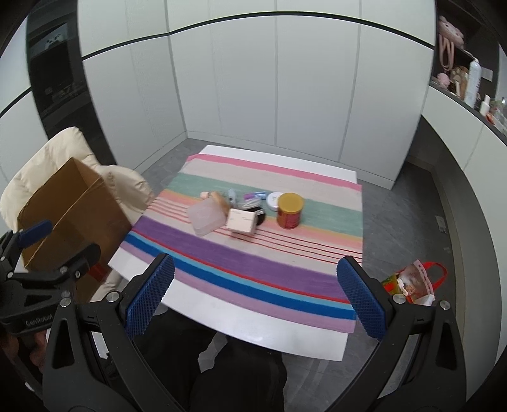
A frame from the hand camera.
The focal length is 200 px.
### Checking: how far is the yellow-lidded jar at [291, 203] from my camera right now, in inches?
15.9 in.

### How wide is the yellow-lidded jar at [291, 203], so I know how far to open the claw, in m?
0.048 m.

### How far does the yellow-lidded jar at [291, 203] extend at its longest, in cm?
8.0 cm.

